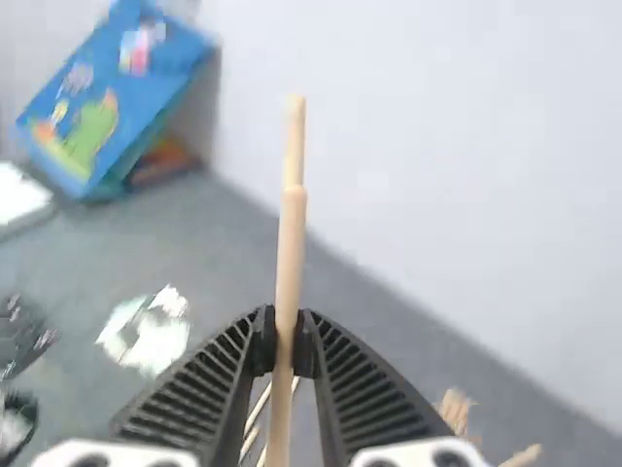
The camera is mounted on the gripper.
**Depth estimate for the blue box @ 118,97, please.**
61.3 cm

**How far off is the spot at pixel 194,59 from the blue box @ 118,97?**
12.0 cm

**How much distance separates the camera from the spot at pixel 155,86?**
60.6 cm

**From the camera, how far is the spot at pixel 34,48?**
84.9 cm

